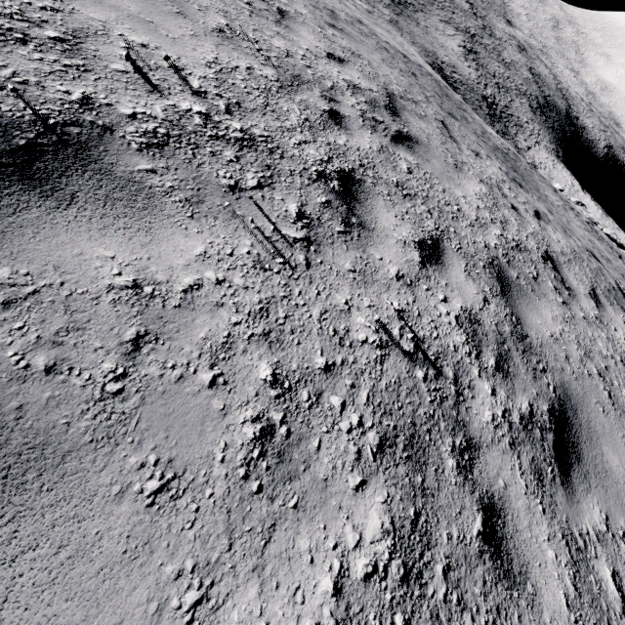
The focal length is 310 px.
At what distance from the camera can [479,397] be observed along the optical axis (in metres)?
2.30

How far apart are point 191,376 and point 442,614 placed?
60.5 inches

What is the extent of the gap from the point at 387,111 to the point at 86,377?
17.9ft

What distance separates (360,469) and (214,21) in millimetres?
4516

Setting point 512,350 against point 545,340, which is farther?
point 545,340

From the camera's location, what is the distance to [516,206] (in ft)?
19.6

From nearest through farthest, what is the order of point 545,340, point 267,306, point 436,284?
point 267,306 < point 436,284 < point 545,340

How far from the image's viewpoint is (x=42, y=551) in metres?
0.91

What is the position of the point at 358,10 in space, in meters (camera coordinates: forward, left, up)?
(14.82, -2.20, 14.33)

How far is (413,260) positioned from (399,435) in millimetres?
1650

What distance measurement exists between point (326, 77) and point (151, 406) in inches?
189

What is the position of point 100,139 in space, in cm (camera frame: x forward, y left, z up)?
(176, 119, 97)

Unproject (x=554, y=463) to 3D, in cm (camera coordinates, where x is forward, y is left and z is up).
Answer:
(235, -182, -113)

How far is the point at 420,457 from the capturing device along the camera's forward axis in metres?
1.77

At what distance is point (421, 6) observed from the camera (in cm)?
5775

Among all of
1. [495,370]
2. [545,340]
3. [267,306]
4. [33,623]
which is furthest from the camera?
[545,340]

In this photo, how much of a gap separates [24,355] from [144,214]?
2.87 ft

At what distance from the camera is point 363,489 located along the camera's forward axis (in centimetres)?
150

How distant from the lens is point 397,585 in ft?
4.46

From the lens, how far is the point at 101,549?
975mm

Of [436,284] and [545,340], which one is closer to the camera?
[436,284]

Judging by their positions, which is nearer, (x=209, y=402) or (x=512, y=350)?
(x=209, y=402)

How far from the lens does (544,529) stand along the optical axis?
6.41ft
